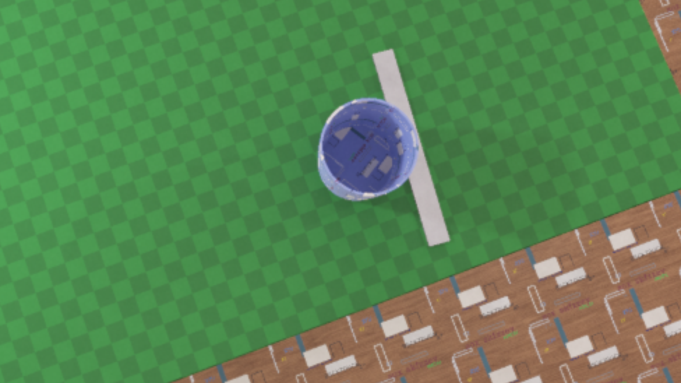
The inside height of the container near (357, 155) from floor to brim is 10.6 centimetres.
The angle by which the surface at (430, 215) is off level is 1 degree.
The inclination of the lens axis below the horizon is 82 degrees.
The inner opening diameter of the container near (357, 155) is 9.5 centimetres.
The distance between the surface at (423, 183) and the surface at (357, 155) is 8.4 centimetres.
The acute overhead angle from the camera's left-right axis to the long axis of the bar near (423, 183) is 74 degrees.
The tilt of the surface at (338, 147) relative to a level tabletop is 0 degrees.
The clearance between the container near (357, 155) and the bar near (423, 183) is 1.0 centimetres.
